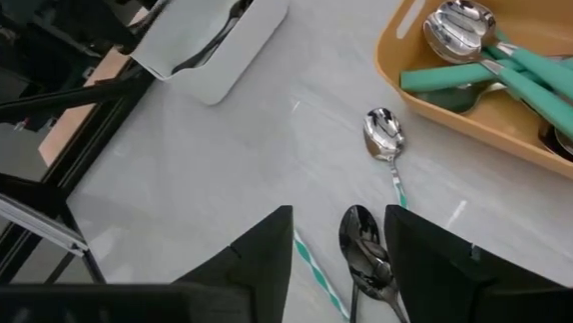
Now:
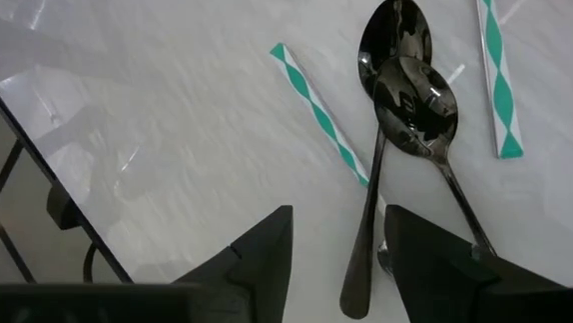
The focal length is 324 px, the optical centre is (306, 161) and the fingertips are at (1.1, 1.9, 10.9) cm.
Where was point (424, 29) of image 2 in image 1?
[373, 224]
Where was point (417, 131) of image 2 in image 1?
[373, 283]
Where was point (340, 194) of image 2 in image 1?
out of view
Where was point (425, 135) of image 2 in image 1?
[377, 286]
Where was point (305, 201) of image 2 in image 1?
out of view
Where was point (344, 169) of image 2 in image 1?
[333, 310]
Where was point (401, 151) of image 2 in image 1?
[369, 297]
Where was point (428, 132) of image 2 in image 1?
[382, 284]
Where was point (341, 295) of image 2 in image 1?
out of view
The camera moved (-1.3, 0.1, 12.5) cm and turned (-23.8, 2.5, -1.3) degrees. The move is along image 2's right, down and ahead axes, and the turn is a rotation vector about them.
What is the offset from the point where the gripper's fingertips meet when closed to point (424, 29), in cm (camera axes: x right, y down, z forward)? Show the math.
In image 1: (373, 224)
Lens distortion: small
Without the rotation = (373, 224) rotated by (23.8, -2.5, 1.3) degrees = (359, 89)
Parallax in x = 359 - 424 = -65 px
Pixels from centre = 359 - 306 = 53 px
Depth = (focal length * move right - pixels from centre * move ahead) / parallax = (324 * (-1.3) - 53 * 12.5) / (-65) = (-421.2 - 662.5) / (-65) = -1083.7 / (-65) = 16.7 cm
Right of the camera = (x - centre x) * depth / focal length = (424 - 306) * 16.7 / 324 = 6.1 cm
Down from the camera = (y - centre y) * depth / focal length = (29 - 161) * 16.7 / 324 = -6.8 cm
From the fingertips = (right, down, depth) - fingertips = (6.1, -6.8, 16.7) - (1.1, 1.9, 10.9) = (5.0, -8.7, 5.8) cm
Between the fingers? no
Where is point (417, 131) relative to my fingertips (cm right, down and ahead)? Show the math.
In image 1: (373, 283)
Lens distortion: small
Without the rotation = (373, 283) rotated by (23.8, -2.5, 1.3) degrees = (353, 144)
Parallax in x = 353 - 417 = -64 px
Pixels from centre = 353 - 306 = 47 px
Depth = (focal length * move right - pixels from centre * move ahead) / parallax = (324 * (-1.3) - 47 * 12.5) / (-64) = (-421.2 - 587.5) / (-64) = -1008.7 / (-64) = 15.8 cm
Right of the camera = (x - centre x) * depth / focal length = (417 - 306) * 15.8 / 324 = 5.4 cm
Down from the camera = (y - centre y) * depth / focal length = (131 - 161) * 15.8 / 324 = -1.5 cm
From the fingertips = (right, down, depth) - fingertips = (5.4, -1.5, 15.8) - (1.1, 1.9, 10.9) = (4.3, -3.4, 4.9) cm
Between the fingers? no
